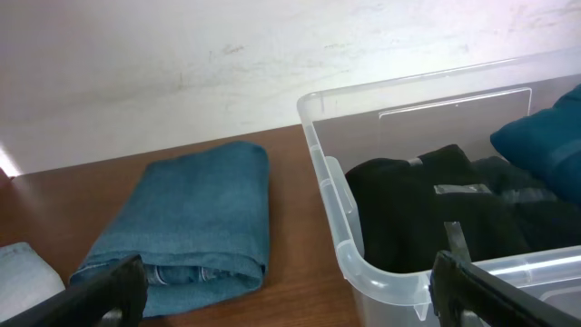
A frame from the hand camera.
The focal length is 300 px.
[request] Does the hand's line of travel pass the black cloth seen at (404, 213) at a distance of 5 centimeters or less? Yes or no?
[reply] No.
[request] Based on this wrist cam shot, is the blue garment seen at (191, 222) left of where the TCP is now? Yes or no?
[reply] Yes.
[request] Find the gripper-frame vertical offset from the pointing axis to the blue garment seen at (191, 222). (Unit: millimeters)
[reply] 124 down
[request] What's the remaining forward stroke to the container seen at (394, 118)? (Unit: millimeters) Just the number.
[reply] 286
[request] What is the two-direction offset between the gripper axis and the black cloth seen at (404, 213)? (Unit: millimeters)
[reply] 96 to the right / 74 down
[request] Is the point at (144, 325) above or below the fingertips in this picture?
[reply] Below.
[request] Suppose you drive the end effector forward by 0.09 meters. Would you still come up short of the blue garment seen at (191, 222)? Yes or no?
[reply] Yes.
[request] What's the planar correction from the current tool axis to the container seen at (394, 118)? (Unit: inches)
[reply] 5.1 to the right / 1.5 down
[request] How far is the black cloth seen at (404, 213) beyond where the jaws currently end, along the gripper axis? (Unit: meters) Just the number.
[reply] 0.134
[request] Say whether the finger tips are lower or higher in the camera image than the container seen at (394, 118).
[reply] Lower.
